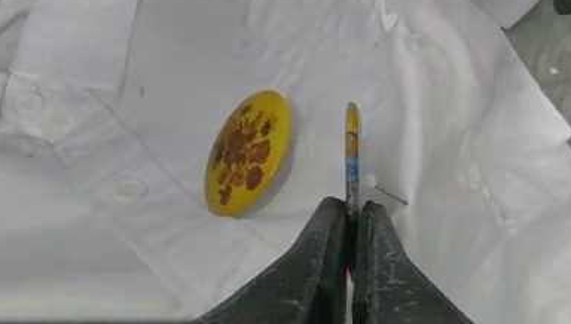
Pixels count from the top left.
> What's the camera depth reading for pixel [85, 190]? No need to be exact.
Maybe 298 millimetres.
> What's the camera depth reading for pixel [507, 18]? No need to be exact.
Maybe 363 millimetres.
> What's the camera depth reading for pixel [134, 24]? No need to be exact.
Maybe 334 millimetres.
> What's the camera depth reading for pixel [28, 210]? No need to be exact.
Maybe 291 millimetres.
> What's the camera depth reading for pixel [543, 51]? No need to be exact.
Maybe 361 millimetres.
